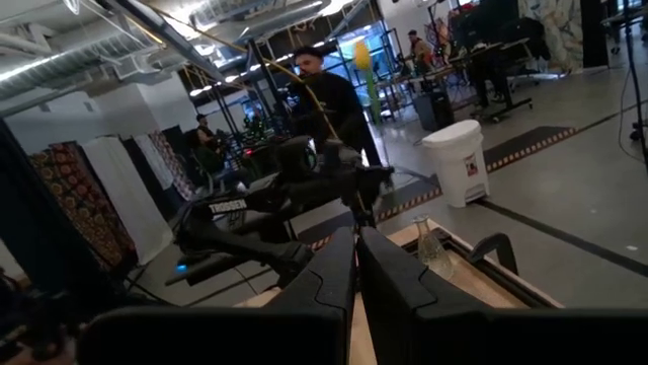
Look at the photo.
Input: Assess if the point at (184, 125) is at a larger distance from the camera than the point at (483, 190). Format: JSON
Output: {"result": true}
Input: Assess if the point at (366, 183) is at a larger distance from the camera than the point at (65, 65). Format: JSON
Output: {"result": false}
Input: Assess if the point at (384, 35) is at a larger distance from the camera than the point at (36, 76). Format: JSON
Output: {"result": true}
Input: Let me know the depth of the point at (464, 77). I need it in feet. Format: JSON
Output: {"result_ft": 15.5}
Input: How distant is the point at (36, 76) from the point at (65, 65)? I need it in feet. Format: JSON
Output: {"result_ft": 1.1}
Input: need distance the point at (366, 183) to the point at (464, 77)
I need it in feet. Format: JSON
Output: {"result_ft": 15.7}
